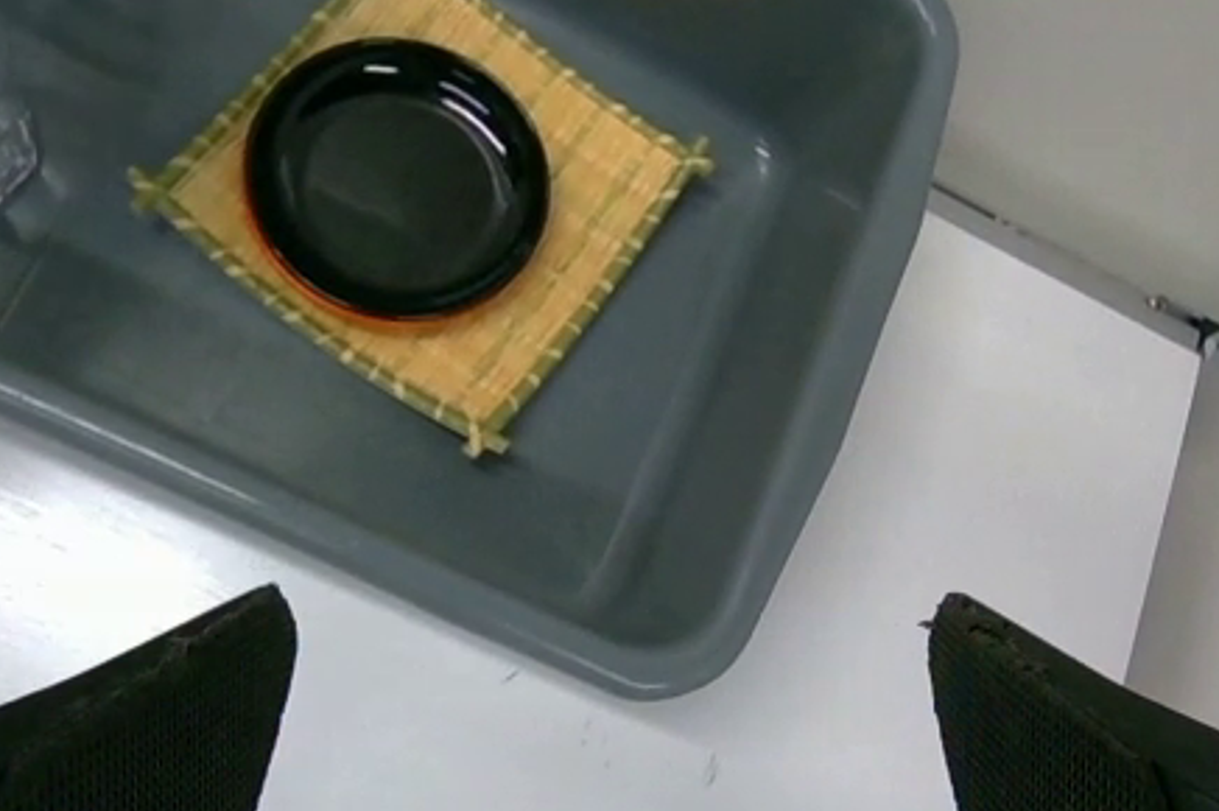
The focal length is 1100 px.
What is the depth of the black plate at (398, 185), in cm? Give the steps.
Physical span ≈ 14.9 cm
Opposite edges: (247, 178), (546, 178)
Span in the image = 546 - 247 = 299 px
Depth = focal length * physical span / span in the image = 1100 * 14.9 / 299 = 54.8 cm
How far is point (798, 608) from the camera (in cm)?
61.2
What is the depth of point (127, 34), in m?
0.556
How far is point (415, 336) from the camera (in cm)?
56.4
